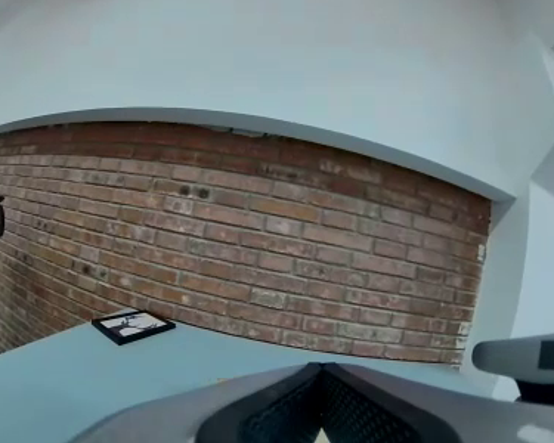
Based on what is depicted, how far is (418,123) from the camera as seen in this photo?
584 mm

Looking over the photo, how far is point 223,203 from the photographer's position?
0.748 m

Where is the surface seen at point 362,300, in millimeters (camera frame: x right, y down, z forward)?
(274, 255, 655)

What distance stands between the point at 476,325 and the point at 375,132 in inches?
31.23

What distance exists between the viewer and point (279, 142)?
0.758m

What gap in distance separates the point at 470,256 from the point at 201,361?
0.955 metres

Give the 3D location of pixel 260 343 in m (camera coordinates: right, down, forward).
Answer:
(-0.065, 0.389, 0.662)

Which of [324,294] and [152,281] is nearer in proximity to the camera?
[324,294]

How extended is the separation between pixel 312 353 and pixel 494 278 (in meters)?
0.719

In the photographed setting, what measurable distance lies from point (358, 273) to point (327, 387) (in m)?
0.637

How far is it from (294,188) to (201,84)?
1.451ft

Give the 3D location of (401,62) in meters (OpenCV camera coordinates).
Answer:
(0.386, -0.561, 0.619)

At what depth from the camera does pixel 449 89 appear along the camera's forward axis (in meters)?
0.592

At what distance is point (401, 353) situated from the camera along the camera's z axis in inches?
23.99

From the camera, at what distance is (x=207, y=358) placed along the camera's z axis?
1.685ft

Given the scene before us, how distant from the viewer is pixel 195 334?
64.2 cm

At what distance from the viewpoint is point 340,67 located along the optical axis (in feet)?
2.073

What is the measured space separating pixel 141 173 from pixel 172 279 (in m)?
0.403

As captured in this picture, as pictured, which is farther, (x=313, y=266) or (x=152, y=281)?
(x=152, y=281)

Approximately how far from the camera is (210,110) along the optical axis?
654 millimetres
